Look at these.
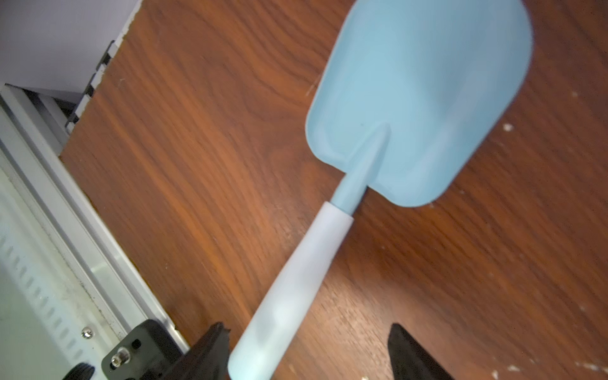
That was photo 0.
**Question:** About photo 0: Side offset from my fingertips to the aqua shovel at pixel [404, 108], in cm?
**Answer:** 5.0 cm to the right

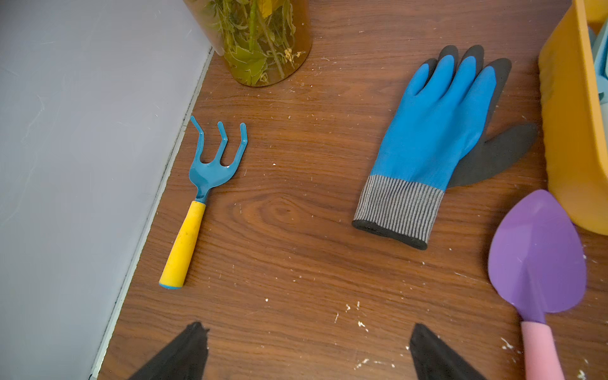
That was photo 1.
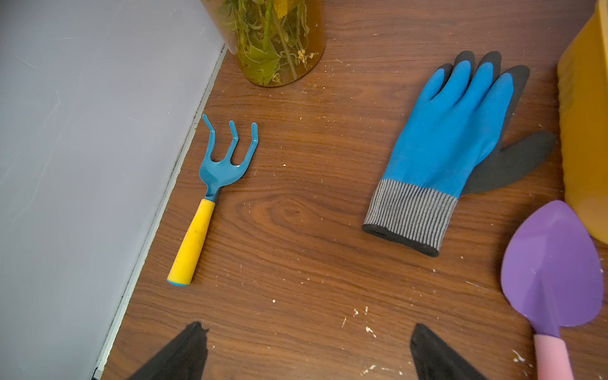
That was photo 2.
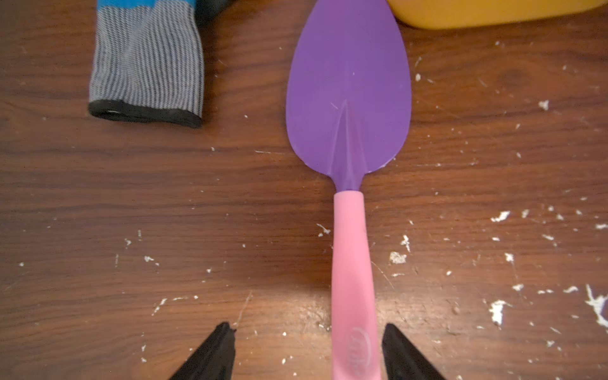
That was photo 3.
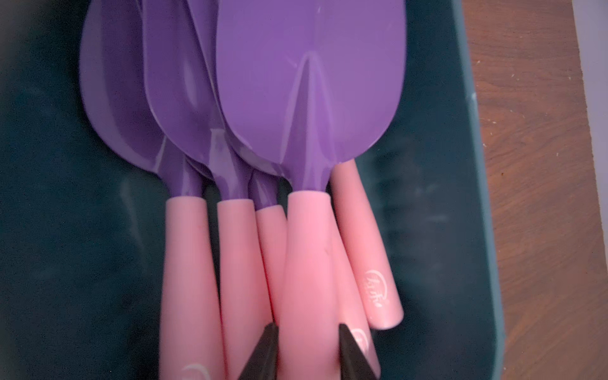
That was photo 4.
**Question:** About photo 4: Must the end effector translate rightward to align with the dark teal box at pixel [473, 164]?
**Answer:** yes

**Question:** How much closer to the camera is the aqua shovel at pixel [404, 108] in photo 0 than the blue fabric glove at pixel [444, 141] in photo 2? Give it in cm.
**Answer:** 13.1 cm

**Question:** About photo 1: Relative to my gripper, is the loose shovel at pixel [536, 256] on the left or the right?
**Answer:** right

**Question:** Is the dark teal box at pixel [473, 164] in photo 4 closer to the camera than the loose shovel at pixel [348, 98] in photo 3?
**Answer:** yes

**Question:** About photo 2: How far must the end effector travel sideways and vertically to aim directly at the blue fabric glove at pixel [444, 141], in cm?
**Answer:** 15.6 cm to the right and 4.1 cm up

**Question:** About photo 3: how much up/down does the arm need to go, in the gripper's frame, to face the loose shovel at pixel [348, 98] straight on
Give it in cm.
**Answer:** 8.4 cm up

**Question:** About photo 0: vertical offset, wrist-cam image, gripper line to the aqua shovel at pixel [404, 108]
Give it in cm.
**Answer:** 8.0 cm up

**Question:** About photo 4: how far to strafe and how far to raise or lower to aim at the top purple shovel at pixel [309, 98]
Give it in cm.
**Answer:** 0.2 cm to the right and 8.5 cm up

